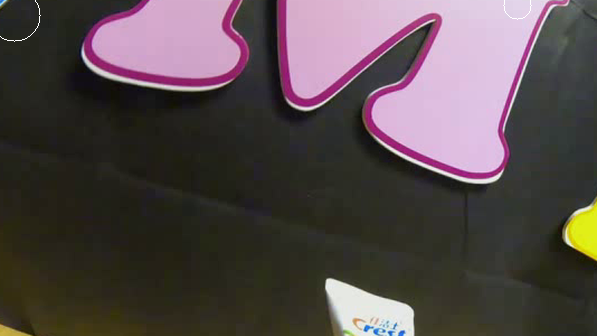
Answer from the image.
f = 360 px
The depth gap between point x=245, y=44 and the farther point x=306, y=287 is 0.051 m.
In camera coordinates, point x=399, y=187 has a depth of 0.282 m.
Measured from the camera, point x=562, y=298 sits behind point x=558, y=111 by 0.045 m.
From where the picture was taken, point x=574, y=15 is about 0.270 m away.
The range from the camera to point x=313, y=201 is 0.277 m.
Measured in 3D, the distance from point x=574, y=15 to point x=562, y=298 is 0.397 m.
